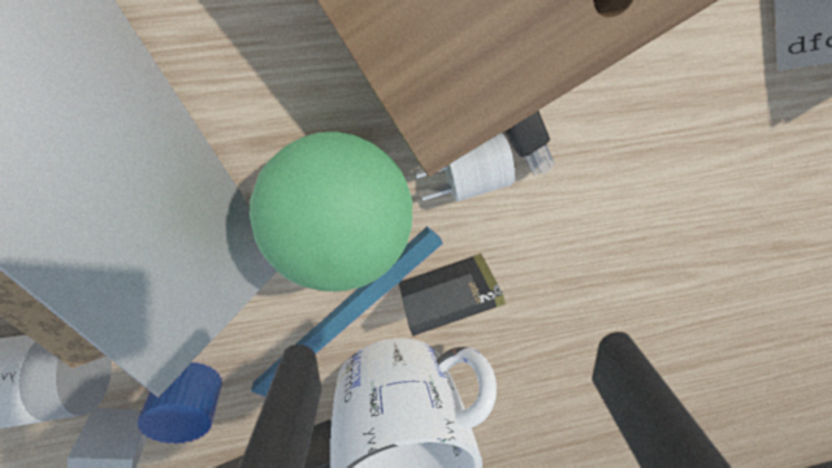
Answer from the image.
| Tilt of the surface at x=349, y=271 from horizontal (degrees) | 14 degrees |
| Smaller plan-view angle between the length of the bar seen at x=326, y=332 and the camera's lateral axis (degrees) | 43 degrees |
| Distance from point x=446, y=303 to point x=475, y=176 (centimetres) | 7.2cm |
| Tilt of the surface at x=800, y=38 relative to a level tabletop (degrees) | 52 degrees |
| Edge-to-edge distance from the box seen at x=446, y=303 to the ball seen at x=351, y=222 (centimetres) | 4.4cm |
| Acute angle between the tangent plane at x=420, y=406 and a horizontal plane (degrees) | 89 degrees |
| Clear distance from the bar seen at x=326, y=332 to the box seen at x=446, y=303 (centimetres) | 0.4cm |
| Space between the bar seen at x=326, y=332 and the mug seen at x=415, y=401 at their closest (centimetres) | 2.3cm |
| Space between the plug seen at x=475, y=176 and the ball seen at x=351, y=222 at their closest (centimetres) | 1.0cm |
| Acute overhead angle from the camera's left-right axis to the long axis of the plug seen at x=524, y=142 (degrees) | 59 degrees |
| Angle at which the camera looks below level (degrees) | 55 degrees |
